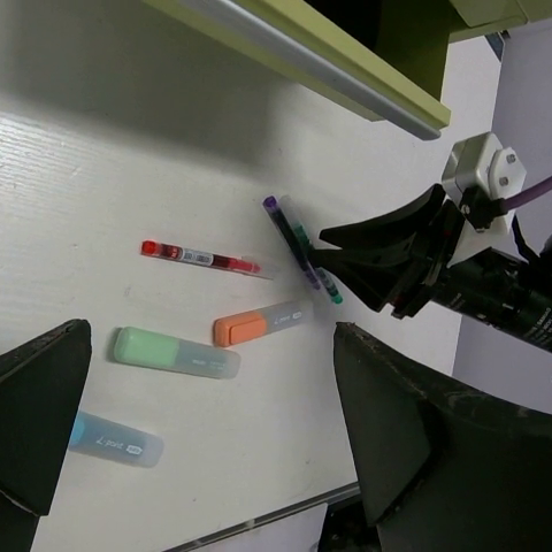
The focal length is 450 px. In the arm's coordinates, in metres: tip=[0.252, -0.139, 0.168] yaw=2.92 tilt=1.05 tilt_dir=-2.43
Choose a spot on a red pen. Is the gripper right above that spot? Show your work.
Red pen: pixel (186, 255)
Where the gripper would land: (23, 287)
Offset right in the picture ≈ 0.113 m
Offset up in the picture ≈ 0.013 m
Picture right, in the arm's axes = (cos(yaw), sin(yaw)) = (cos(2.92), sin(2.92)) = (-0.976, 0.220)
Picture up, in the arm's axes = (-sin(yaw), cos(yaw)) = (-0.220, -0.976)
Move = offset right × picture right + offset up × picture up = 0.113 × (-0.976, 0.220) + 0.013 × (-0.220, -0.976) = (-0.113, 0.012) m
New position = tip + move = (0.252, -0.139) + (-0.113, 0.012) = (0.139, -0.127) m
Distance to move = √((-0.113)² + 0.012²) = 0.114 m
Lined up (within 0.02 m)? 0.114 ≥ 0.02, so no
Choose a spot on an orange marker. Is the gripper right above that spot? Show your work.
Orange marker: pixel (238, 328)
Where the gripper would land: (23, 287)
Offset right in the picture ≈ 0.160 m
Offset up in the picture ≈ -0.047 m
Picture right, in the arm's axes = (cos(yaw), sin(yaw)) = (cos(2.92), sin(2.92)) = (-0.976, 0.220)
Picture up, in the arm's axes = (-sin(yaw), cos(yaw)) = (-0.220, -0.976)
Move = offset right × picture right + offset up × picture up = 0.160 × (-0.976, 0.220) + (-0.047) × (-0.220, -0.976) = (-0.146, 0.081) m
New position = tip + move = (0.252, -0.139) + (-0.146, 0.081) = (0.106, -0.058) m
Distance to move = √((-0.146)² + 0.081²) = 0.167 m
Lined up (within 0.02 m)? 0.167 ≥ 0.02, so no
